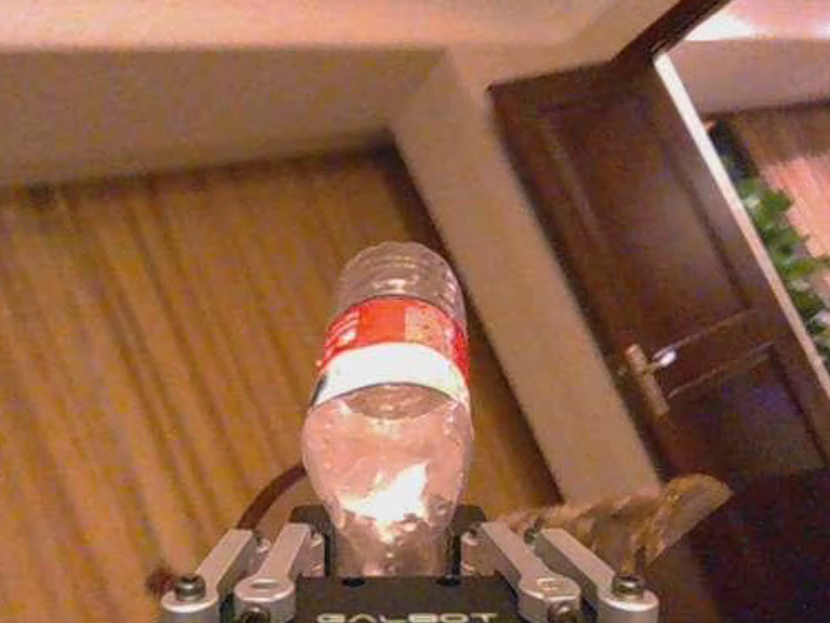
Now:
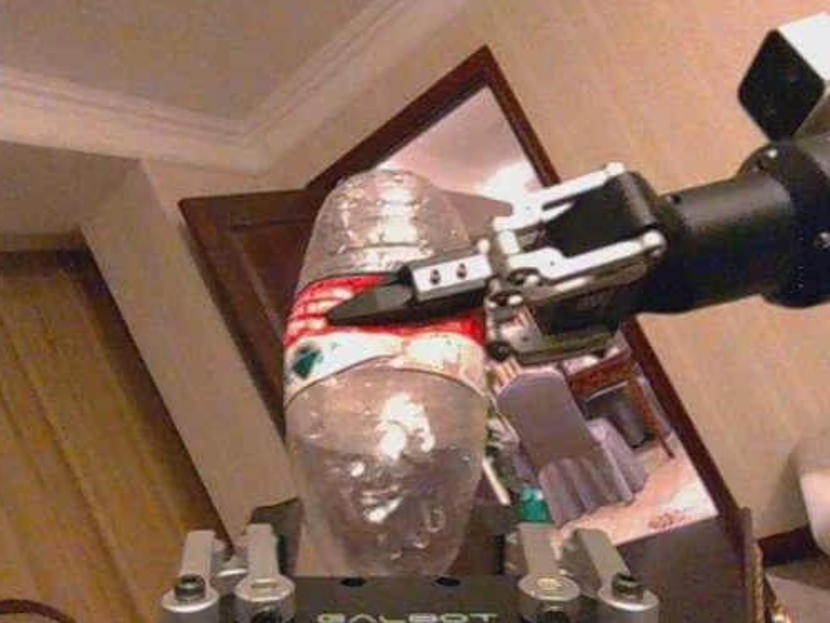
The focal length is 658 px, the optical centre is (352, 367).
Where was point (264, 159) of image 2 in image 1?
[570, 30]
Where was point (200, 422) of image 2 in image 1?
[503, 307]
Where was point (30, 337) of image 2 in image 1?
[348, 229]
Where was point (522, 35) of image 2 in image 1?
out of view
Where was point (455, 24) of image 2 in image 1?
out of view
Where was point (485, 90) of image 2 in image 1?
out of view
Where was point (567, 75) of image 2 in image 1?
out of view
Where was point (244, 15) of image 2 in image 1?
out of view
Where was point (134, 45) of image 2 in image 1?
out of view
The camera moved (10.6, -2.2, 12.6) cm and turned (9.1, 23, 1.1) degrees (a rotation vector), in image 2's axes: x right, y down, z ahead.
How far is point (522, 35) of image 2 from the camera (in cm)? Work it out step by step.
Same point in image 1: out of view, so can't triangulate
Estimated depth: about 222.7 cm
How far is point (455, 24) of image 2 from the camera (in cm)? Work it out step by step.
Same point in image 1: out of view, so can't triangulate
Estimated depth: about 234.9 cm
